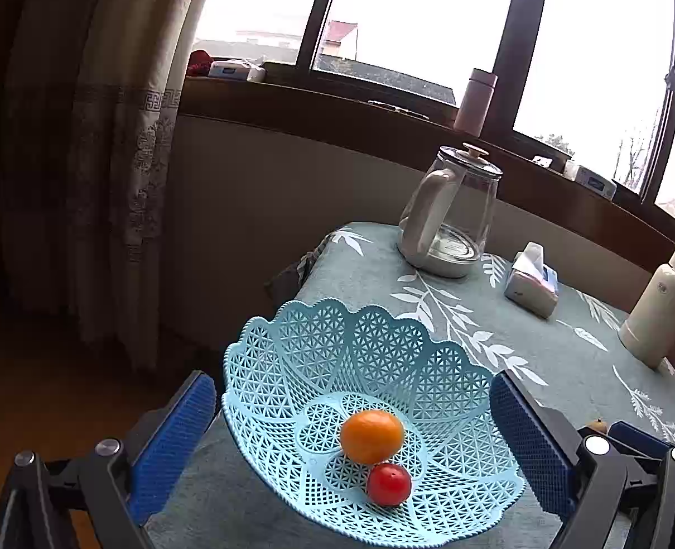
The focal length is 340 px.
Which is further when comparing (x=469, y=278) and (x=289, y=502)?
(x=469, y=278)

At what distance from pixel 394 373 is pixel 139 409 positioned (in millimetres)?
994

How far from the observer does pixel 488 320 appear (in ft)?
1.450

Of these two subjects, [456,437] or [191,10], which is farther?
[191,10]

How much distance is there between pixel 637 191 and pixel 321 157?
0.946 metres

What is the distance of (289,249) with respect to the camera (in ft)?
2.910

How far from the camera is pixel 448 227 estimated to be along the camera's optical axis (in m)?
0.535

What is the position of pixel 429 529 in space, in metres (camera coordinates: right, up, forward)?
(0.052, -0.148, 0.154)

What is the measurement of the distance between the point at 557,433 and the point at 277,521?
17.3cm

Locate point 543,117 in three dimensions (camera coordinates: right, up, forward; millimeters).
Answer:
(562, 436, 753)

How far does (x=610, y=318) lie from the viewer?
0.574m

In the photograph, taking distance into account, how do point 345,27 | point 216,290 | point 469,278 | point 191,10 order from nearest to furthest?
point 469,278 < point 191,10 < point 345,27 < point 216,290

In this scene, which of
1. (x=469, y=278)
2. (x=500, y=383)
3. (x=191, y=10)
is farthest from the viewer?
(x=191, y=10)

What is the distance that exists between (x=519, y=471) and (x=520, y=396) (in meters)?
0.154

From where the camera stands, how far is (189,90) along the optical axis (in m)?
0.769

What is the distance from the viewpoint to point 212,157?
832 mm

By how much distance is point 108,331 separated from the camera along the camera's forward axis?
1023 mm

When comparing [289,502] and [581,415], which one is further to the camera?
[581,415]

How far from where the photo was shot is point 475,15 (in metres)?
0.676

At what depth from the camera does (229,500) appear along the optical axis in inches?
6.80

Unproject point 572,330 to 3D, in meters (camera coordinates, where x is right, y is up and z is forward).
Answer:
(0.398, -0.094, 0.479)

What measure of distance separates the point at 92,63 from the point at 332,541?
1.081 m

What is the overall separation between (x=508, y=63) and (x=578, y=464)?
96.6cm
